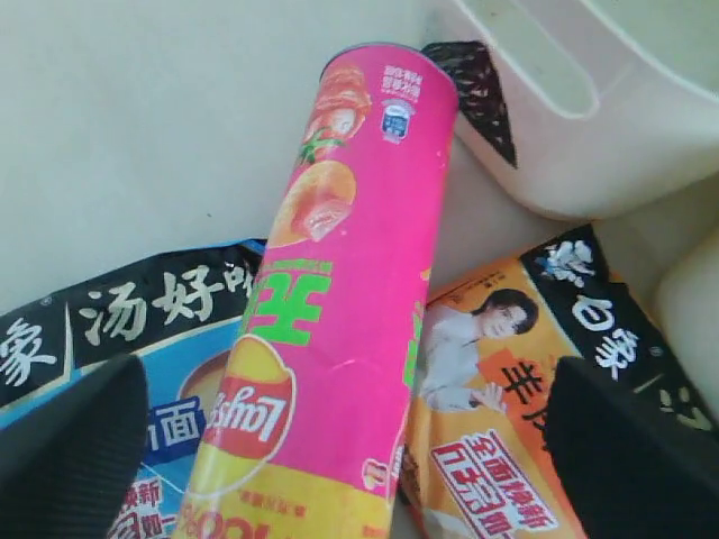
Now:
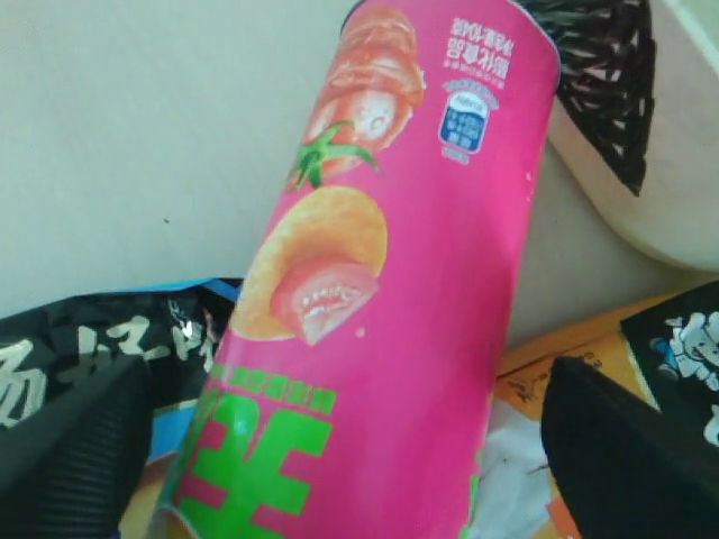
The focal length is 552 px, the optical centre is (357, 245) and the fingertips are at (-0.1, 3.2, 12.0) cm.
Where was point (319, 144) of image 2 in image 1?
[312, 141]
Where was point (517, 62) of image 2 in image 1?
[425, 88]
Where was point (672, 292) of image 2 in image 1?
[553, 235]
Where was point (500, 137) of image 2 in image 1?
[417, 130]
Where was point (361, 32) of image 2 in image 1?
[332, 77]
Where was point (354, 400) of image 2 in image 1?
[343, 265]
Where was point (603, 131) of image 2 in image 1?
[489, 129]
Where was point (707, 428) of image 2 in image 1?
[574, 307]
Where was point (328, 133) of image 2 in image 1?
[316, 134]
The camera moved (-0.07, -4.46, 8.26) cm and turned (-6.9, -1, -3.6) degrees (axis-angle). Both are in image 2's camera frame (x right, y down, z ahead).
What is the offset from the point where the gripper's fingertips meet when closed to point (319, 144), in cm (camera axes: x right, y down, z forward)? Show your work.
In image 1: (312, 141)
Lens distortion: small
With the camera's turn undone = (312, 141) rotated by (6.9, 1, 3.6) degrees = (329, 68)
Parallax in y = 68 - 144 = -76 px
Pixels from centre = 68 - 245 = -177 px
Depth = (focal length * move down - pixels from centre * move ahead) / parallax = (552 * (-4.46) - (-177) * 8.26) / (-76) = (-2461.92 - (-1462.02)) / (-76) = -999.9 / (-76) = 13.2 cm
Right of the camera = (x - centre x) * depth / focal length = (319 - 357) * 13.2 / 552 = -0.9 cm
Down from the camera = (y - centre y) * depth / focal length = (144 - 245) * 13.2 / 552 = -2.4 cm
Offset = (right, down, depth) - fingertips = (-0.9, -2.4, 13.2) - (-0.1, 3.2, 12.0) = (-0.8, -5.6, 1.2) cm
Between the fingers? no
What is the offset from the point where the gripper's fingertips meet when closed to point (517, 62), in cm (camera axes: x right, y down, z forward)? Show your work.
In image 1: (425, 88)
Lens distortion: small
With the camera's turn undone = (425, 88) rotated by (6.9, 1, 3.6) degrees = (450, 18)
Parallax in x = 450 - 517 = -67 px
Pixels from centre = 450 - 357 = 93 px
Depth = (focal length * move right - pixels from centre * move ahead) / parallax = (552 * (-0.07) - 93 * 8.26) / (-67) = (-38.64 - 768.18) / (-67) = -806.82 / (-67) = 12.0 cm
Right of the camera = (x - centre x) * depth / focal length = (517 - 357) * 12.0 / 552 = 3.5 cm
Down from the camera = (y - centre y) * depth / focal length = (62 - 245) * 12.0 / 552 = -4.0 cm
Offset = (right, down, depth) - fingertips = (3.5, -4.0, 12.0) - (-0.1, 3.2, 12.0) = (3.6, -7.2, 0.0) cm
Between the fingers? no
